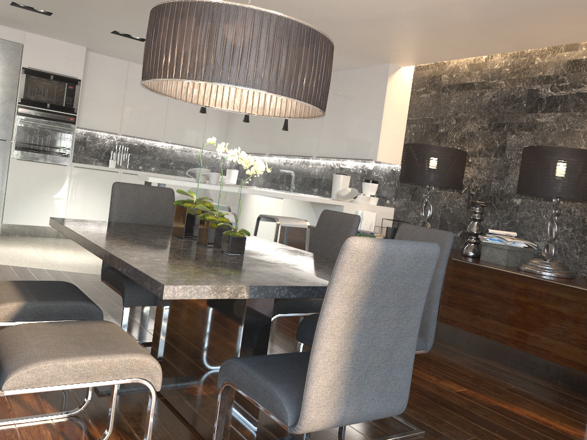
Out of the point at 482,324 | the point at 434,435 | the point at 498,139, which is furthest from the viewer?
the point at 498,139

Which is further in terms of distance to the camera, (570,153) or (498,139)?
(498,139)

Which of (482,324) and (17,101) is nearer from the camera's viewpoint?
(482,324)

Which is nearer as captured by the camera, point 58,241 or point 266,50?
point 266,50

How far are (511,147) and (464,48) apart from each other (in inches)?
38.5

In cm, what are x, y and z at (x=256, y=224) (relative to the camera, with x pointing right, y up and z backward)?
(-32, -4, -499)

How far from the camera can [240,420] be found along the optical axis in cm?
215

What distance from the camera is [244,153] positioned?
2591 mm

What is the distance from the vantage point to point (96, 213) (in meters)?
7.68

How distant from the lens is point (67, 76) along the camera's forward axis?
23.9ft

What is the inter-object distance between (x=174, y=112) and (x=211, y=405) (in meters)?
6.64

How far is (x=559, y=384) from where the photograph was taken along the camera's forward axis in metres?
3.57

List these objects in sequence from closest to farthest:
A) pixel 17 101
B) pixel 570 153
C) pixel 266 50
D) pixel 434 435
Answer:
pixel 266 50, pixel 434 435, pixel 570 153, pixel 17 101

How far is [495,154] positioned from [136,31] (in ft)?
13.0

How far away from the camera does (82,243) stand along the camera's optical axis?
90.7 inches

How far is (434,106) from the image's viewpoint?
18.3 ft

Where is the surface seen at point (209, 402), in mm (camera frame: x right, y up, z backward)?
(-336, -736, -2289)

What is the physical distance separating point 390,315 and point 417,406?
1570 millimetres

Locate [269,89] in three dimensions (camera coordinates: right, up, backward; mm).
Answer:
(-88, 499, -2118)

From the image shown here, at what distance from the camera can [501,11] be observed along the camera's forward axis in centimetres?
376

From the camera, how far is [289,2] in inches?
170

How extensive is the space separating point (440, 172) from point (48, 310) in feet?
11.4

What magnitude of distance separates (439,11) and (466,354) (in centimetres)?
257
